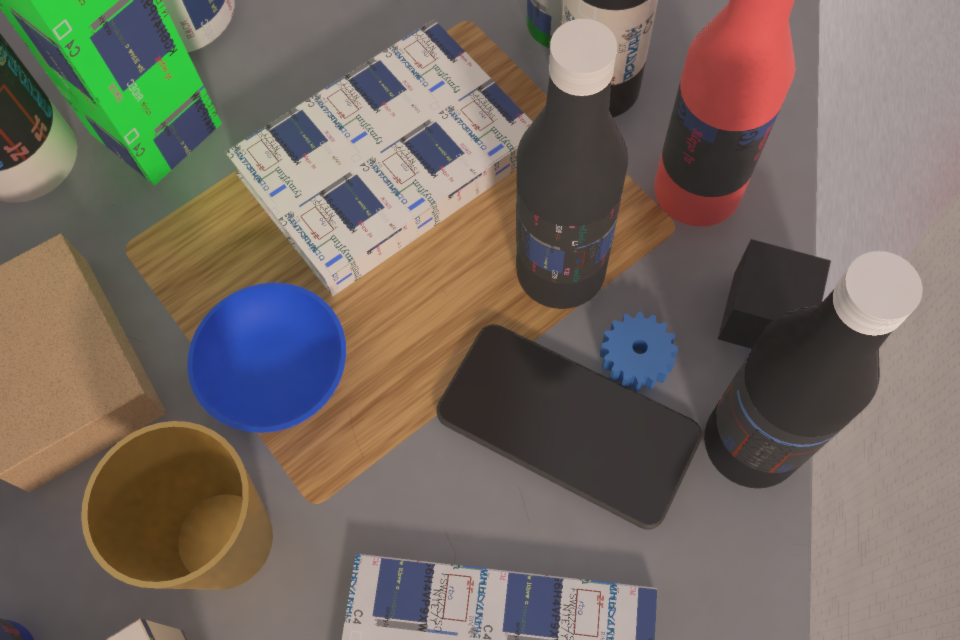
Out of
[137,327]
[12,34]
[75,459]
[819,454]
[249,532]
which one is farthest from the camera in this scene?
[819,454]

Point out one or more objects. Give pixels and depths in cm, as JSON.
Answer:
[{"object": "phone", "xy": [570, 425], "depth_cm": 60.0}, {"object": "bottle", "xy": [810, 374], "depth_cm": 44.3}]

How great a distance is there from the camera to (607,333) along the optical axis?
614 millimetres

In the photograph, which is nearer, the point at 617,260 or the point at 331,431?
the point at 331,431

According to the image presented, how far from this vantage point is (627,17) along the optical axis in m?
0.596

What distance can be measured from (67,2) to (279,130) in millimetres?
168

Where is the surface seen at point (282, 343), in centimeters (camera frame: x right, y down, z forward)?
(-12.8, 1.5, 63.2)

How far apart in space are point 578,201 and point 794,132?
25.4 centimetres

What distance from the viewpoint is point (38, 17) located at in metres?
0.528

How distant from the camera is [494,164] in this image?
0.653 meters

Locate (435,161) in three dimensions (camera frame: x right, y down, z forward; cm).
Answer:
(-3.0, -10.7, 65.4)

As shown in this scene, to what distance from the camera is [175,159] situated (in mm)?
686

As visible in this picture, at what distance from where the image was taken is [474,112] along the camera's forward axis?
668 millimetres

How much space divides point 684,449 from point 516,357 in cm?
11.8

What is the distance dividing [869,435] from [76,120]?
938 millimetres

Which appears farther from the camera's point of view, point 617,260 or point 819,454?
point 819,454

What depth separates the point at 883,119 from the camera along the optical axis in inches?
69.63

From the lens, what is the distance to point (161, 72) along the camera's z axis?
0.621m
